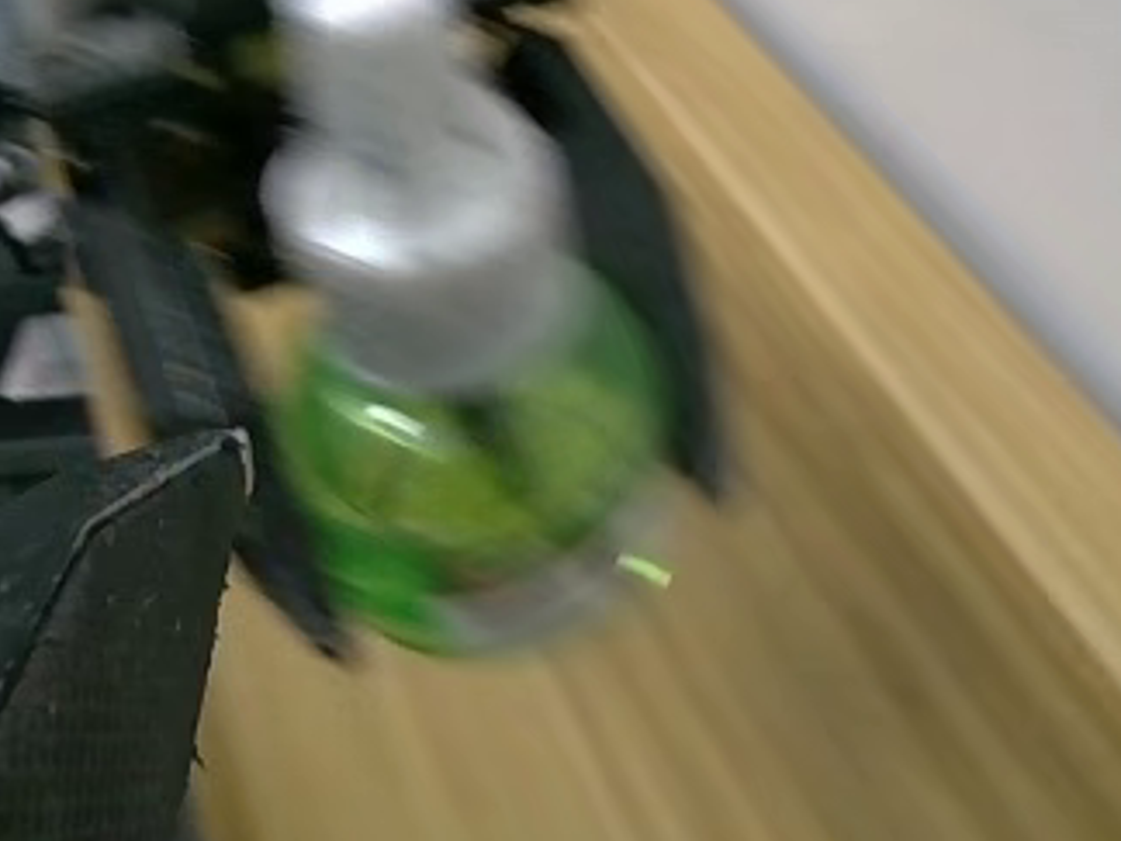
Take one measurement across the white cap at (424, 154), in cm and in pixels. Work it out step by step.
Physical span ≈ 2.7 cm
Edges: (275, 235), (513, 107)
Span in the image = sqrt((513 - 275)^2 + (235 - 107)^2) = 270 px
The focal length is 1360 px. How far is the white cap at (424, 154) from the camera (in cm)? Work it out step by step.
Depth = focal length * physical span / span in the image = 1360 * 2.7 / 270 = 13.6 cm
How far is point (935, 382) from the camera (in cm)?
39.7
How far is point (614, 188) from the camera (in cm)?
18.2
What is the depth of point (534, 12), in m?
0.194
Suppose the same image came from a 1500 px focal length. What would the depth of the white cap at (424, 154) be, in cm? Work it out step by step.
Depth = focal length * physical span / span in the image = 1500 * 2.7 / 270 = 15.0 cm
